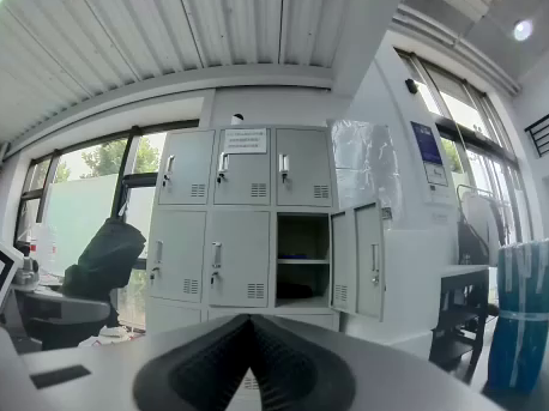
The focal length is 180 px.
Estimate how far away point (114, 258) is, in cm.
20.5
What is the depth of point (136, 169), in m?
1.77
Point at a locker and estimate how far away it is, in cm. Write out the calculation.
Location: (303, 151)
Opposite edges: (278, 168), (329, 168)
Apparent size = 329 - 278 = 51 px
True size ~ 24.7 cm
Depth = focal length * true size / apparent size = 180 * 24.7 / 51 = 87.2 cm
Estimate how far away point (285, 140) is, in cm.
86.0
